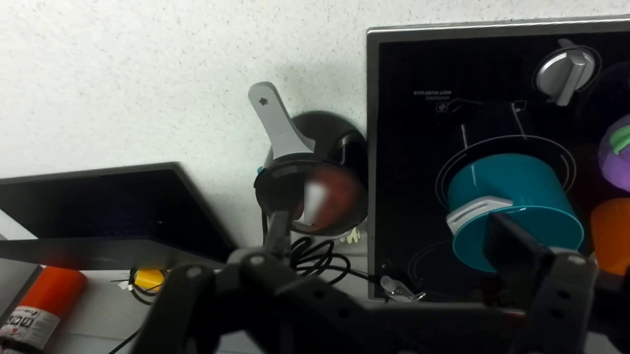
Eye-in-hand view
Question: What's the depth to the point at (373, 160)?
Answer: I'd estimate 42 cm.

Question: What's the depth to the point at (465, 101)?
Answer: I'd estimate 34 cm.

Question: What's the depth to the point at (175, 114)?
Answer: I'd estimate 41 cm.

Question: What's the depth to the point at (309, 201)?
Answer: I'd estimate 34 cm.

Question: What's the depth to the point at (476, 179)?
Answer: I'd estimate 37 cm.

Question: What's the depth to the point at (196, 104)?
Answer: I'd estimate 39 cm.

